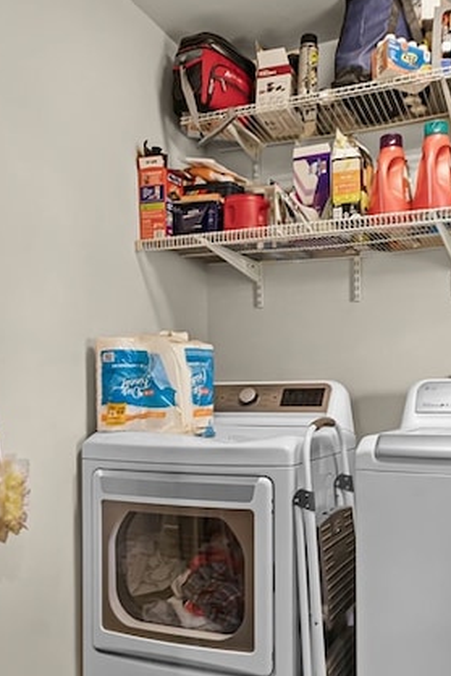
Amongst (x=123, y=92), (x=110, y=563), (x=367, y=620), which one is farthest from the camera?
(x=123, y=92)

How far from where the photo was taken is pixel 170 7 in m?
2.71

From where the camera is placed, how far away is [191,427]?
221 cm

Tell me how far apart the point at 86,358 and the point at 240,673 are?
1134 millimetres

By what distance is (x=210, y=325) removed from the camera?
3.04 meters

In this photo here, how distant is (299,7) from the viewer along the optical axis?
8.72 feet

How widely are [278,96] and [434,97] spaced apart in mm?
569

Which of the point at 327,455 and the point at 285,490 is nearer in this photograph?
the point at 285,490

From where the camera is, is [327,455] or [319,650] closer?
[319,650]

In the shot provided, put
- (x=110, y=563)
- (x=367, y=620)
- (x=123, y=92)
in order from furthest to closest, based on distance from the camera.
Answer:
(x=123, y=92) → (x=110, y=563) → (x=367, y=620)

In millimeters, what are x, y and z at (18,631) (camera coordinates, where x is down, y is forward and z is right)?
(870, 1932, -605)

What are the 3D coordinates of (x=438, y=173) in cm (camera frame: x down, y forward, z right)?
(-53, 222, 71)

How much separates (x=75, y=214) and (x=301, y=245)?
847 millimetres

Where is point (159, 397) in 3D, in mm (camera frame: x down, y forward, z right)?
(207, 2229, -215)

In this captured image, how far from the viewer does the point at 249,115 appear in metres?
2.68

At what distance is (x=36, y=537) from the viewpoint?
2033 mm

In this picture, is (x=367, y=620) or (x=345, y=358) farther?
(x=345, y=358)

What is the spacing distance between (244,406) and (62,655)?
1.05 metres

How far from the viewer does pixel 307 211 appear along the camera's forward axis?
8.04 ft

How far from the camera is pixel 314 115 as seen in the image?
267 centimetres

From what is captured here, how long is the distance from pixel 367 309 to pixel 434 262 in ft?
1.04

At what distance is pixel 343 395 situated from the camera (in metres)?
2.44

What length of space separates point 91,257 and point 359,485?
48.5 inches
